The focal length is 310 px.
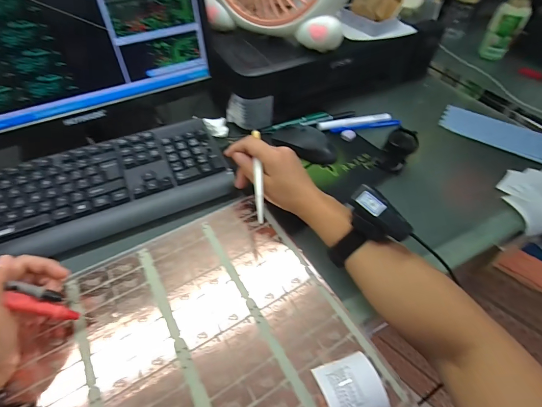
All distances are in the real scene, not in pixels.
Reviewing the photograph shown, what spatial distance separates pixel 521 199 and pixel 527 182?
31mm

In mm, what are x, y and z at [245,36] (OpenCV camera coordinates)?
(-48, -307, 548)

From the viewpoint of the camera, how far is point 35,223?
1.229ft

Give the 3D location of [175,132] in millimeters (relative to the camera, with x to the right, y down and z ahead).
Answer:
(-155, -115, 483)

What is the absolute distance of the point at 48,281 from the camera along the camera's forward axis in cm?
31.8

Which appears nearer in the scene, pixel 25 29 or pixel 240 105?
pixel 25 29

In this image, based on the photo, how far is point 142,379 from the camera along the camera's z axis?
0.302 meters

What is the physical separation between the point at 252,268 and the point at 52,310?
211mm

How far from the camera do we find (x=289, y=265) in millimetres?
387

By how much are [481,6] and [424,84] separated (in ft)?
2.057

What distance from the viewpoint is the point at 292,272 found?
15.04 inches

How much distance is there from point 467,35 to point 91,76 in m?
1.349

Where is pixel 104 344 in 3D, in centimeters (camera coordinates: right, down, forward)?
(-17.4, 14.5, 32.0)

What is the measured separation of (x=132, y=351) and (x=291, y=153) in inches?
11.16

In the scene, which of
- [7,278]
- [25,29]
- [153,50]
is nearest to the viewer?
[7,278]

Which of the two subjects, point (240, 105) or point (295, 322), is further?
point (240, 105)

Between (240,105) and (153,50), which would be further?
(240,105)

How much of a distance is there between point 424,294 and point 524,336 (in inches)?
24.26

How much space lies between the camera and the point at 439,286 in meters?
0.324

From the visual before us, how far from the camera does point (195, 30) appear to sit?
462 mm

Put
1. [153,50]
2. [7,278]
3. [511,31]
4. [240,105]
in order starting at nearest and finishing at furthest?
[7,278] < [153,50] < [240,105] < [511,31]

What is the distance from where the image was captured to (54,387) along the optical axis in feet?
0.965

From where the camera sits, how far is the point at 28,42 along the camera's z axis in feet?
1.211
